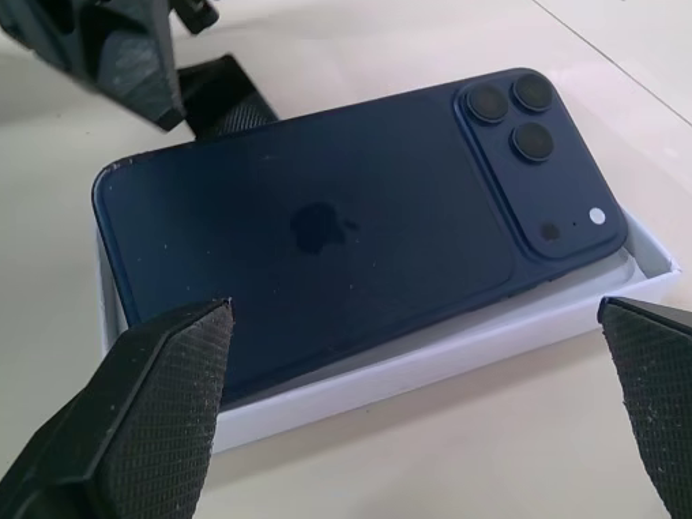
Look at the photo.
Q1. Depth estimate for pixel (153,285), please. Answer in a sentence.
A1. The camera is separated from pixel (153,285) by 0.153 meters.

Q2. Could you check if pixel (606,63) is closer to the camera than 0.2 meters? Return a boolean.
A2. false

